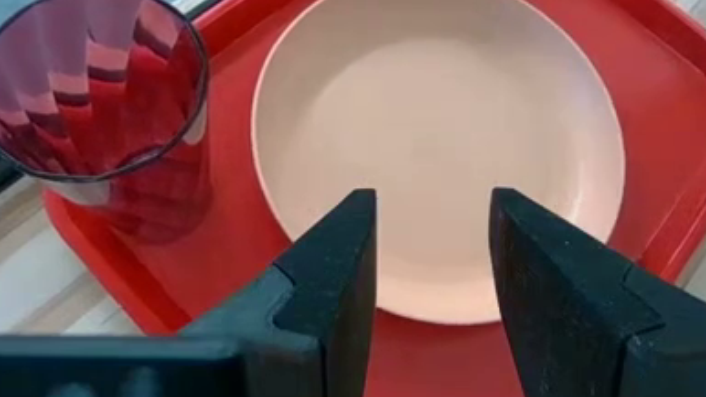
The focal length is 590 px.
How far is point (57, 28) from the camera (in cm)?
25.8
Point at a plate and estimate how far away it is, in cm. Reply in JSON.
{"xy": [432, 101], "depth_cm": 43.3}
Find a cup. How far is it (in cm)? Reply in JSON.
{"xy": [86, 92], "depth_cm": 29.4}
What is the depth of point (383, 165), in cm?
40.5
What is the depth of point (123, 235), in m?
0.357
